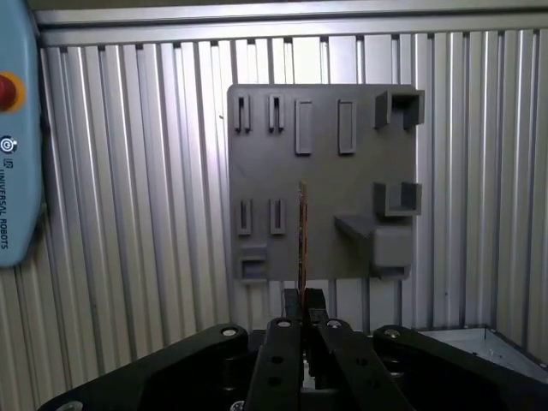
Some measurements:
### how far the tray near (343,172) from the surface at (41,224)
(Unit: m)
around 0.340 meters

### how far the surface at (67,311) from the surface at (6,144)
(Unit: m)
around 0.191 meters

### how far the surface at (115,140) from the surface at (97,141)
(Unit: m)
around 0.019 meters

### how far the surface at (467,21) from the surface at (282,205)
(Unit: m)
around 0.287 meters

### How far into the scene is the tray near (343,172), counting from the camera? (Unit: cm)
around 37.3 centimeters

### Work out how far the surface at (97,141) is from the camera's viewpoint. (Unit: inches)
around 14.4 inches

